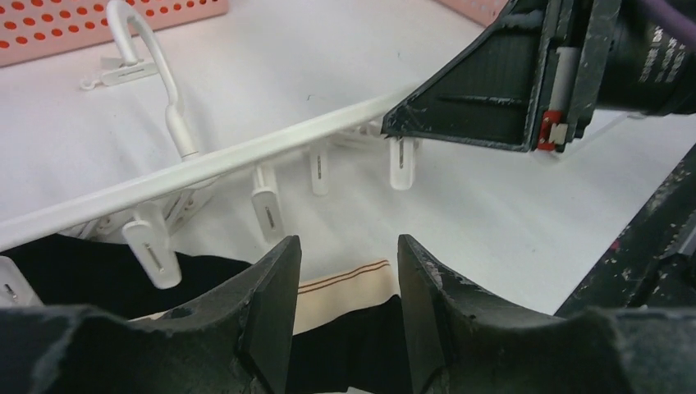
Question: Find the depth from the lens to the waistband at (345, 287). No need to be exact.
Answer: 25 centimeters

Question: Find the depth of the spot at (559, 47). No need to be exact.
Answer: 16 centimeters

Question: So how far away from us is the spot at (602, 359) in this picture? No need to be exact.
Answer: 3 centimeters

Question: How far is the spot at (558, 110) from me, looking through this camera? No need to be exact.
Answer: 17 centimeters

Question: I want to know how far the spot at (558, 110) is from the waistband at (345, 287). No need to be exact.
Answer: 17 centimeters

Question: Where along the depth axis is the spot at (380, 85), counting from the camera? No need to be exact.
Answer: 40 centimeters

